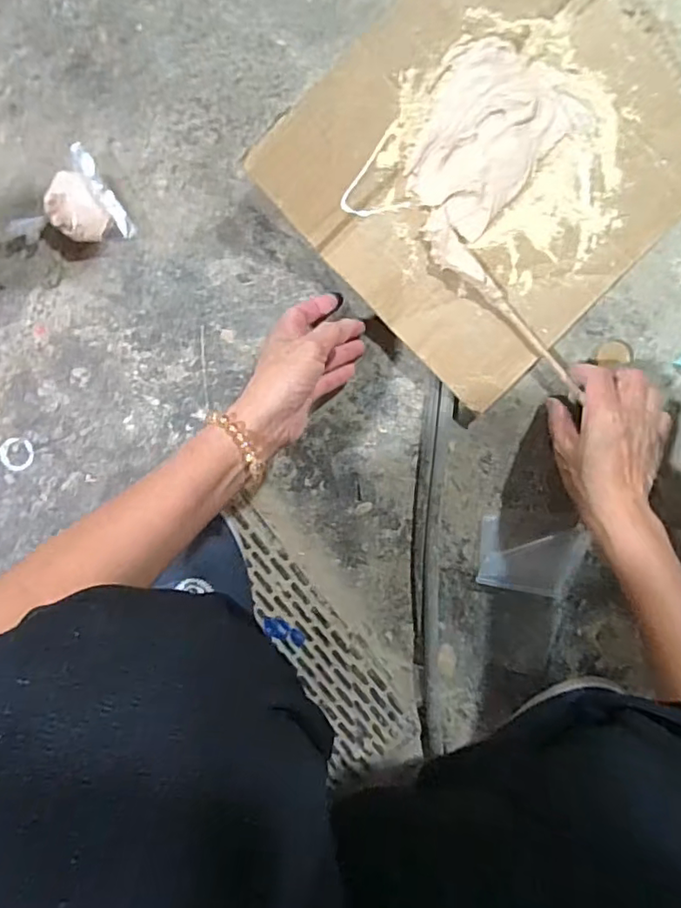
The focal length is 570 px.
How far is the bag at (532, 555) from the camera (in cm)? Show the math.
Opposite edges: (478, 550), (588, 550)
Physical span ≈ 10.1 cm
Apparent span = 588 - 478 = 110 px
Depth = focal length · physical span / apparent span = 570 · 10.1 / 110 = 52.3 cm
